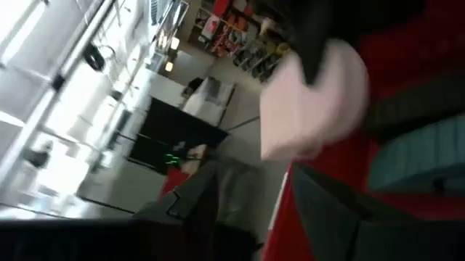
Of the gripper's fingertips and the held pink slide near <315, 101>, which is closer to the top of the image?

The held pink slide near <315, 101>

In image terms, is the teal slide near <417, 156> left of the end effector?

Nope

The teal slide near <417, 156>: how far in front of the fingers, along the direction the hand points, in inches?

9.8

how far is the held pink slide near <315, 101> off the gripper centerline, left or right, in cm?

right by 5.0

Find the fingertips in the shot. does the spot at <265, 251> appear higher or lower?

Lower

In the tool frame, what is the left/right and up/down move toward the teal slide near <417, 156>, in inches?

right by 11.3, down by 4.4

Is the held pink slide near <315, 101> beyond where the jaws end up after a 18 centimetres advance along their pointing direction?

Nope

